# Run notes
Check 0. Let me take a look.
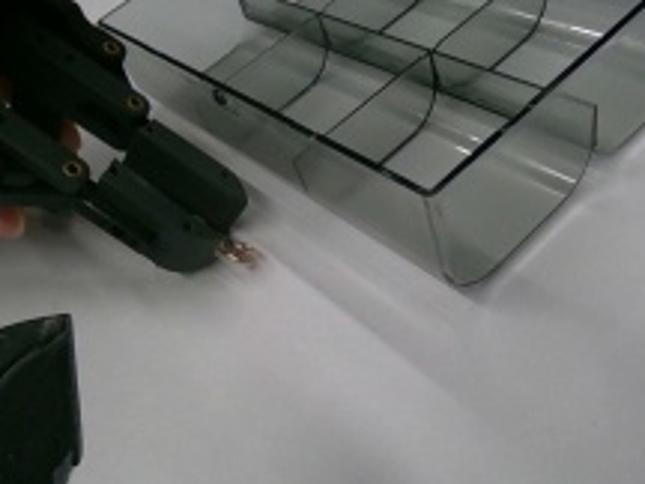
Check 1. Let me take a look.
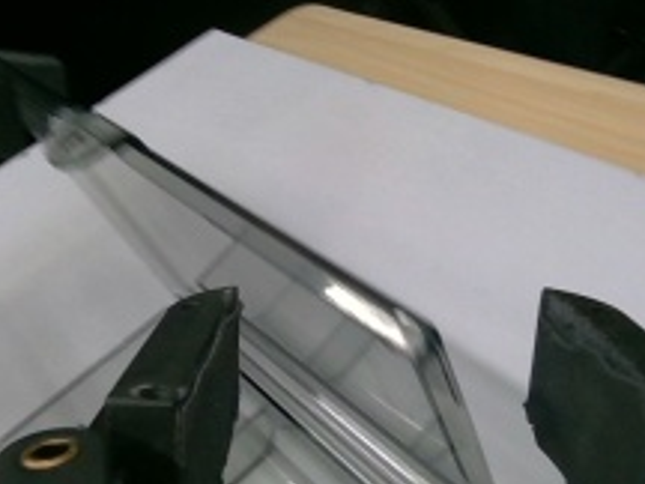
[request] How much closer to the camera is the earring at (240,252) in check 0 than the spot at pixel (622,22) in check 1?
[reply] 1.115 m.
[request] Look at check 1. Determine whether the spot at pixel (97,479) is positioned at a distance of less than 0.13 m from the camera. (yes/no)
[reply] Yes.
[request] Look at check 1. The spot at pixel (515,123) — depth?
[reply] Around 0.421 m.
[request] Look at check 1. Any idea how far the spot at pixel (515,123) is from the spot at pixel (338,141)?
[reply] Around 0.113 m.
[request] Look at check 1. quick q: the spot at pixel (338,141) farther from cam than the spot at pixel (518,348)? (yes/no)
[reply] Yes.
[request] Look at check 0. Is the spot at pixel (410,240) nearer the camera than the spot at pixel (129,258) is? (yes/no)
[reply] Yes.
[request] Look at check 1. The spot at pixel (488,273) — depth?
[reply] Around 0.309 m.
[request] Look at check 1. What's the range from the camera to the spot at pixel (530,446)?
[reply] Around 0.241 m.
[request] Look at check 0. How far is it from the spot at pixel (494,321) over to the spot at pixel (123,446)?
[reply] Around 0.109 m.
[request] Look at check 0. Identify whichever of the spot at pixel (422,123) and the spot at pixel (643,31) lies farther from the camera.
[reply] The spot at pixel (422,123).
